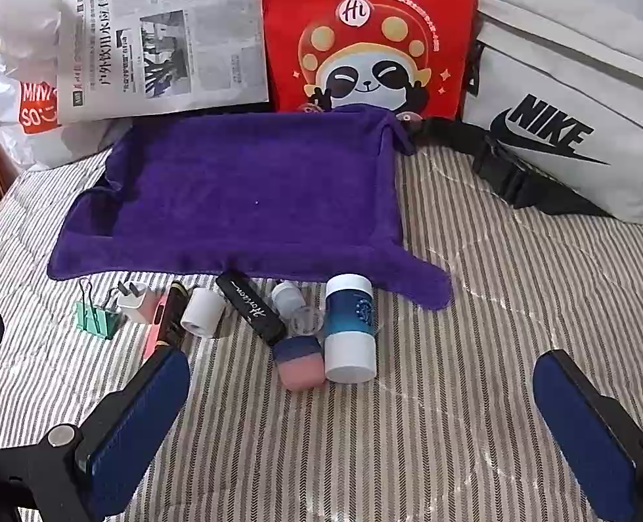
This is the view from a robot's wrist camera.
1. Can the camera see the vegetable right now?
Nope
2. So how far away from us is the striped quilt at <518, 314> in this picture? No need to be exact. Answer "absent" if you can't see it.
~30 centimetres
